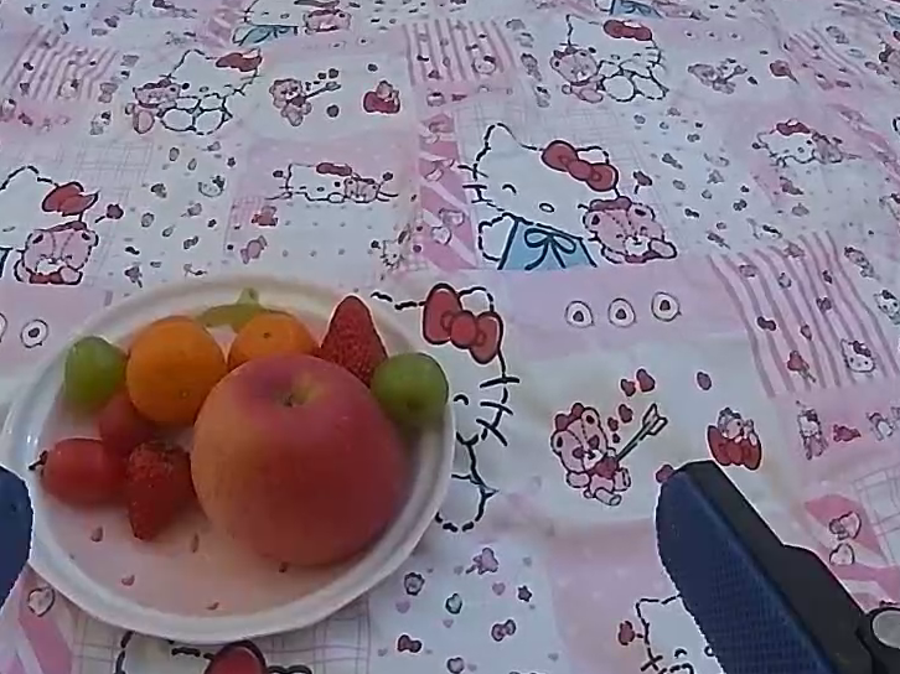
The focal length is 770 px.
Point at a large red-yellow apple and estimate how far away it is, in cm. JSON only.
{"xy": [300, 466], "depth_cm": 26.2}
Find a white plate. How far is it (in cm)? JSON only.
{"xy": [190, 584], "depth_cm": 28.5}
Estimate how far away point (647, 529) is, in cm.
27.5
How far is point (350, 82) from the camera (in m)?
0.572
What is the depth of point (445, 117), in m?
0.515
